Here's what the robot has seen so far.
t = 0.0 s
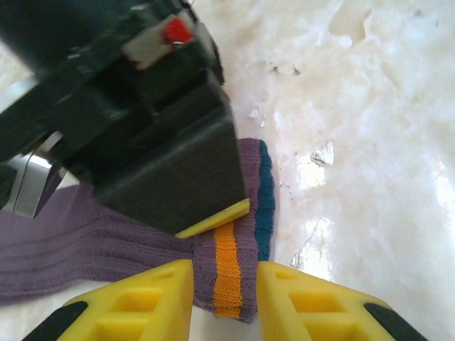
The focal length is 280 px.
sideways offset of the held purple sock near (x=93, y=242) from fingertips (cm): left 8
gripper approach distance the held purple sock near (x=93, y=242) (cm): 7
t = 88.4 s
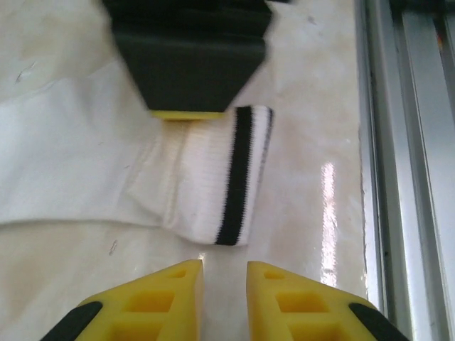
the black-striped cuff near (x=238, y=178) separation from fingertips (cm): 5
